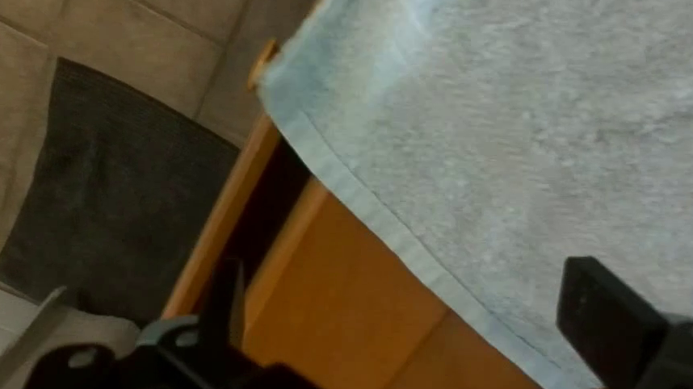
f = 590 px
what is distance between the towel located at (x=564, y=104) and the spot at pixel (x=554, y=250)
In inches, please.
roughly 2.7 in
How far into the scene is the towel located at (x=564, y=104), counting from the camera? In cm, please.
roughly 24.9 cm
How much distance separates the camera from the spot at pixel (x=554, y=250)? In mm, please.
roughly 278 mm
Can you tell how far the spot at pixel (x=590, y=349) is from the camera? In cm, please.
roughly 15.0 cm
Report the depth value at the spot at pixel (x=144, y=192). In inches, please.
roughly 49.7 in
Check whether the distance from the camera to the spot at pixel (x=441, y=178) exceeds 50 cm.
nope
